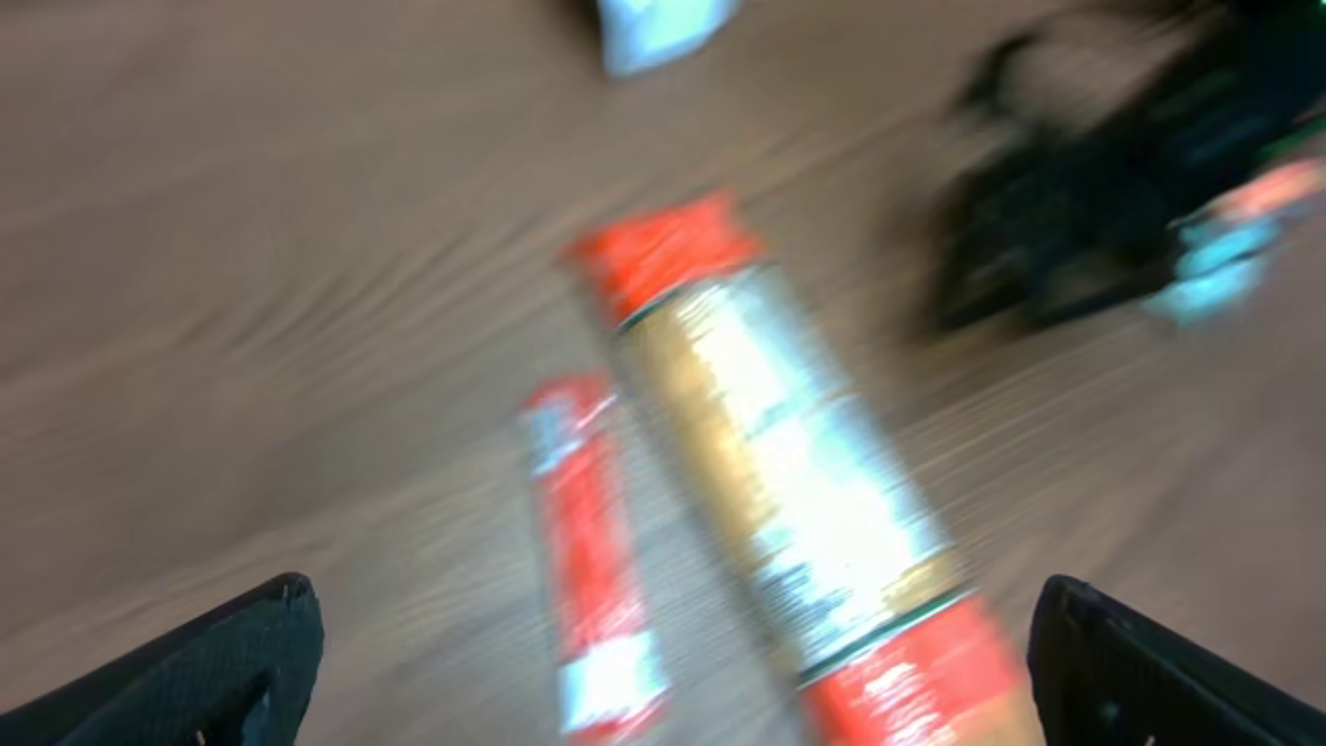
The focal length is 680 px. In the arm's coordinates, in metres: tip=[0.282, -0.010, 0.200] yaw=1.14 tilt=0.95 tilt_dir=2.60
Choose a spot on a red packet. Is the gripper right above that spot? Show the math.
Red packet: at (610, 674)
Where the gripper would land: (585, 688)
Gap right in the image ≈ 0.010 m
Gap up in the image ≈ 0.006 m
Image right, in the arm's axes = (cos(yaw), sin(yaw)) = (cos(1.14), sin(1.14)) = (0.418, 0.909)
Image up, in the arm's axes = (-sin(yaw), cos(yaw)) = (-0.909, 0.418)
Move = gap right * image right + gap up * image up = 0.010 * (0.418, 0.909) + 0.006 * (-0.909, 0.418) = (-0.001, 0.012) m
Goal = tip + move = (0.282, -0.010) + (-0.001, 0.012) = (0.281, 0.002) m
Length of the move = sqrt((-0.001)^2 + 0.012^2) = 0.012 m
Lined up (within 0.02 m)? 0.012 < 0.02, so yes
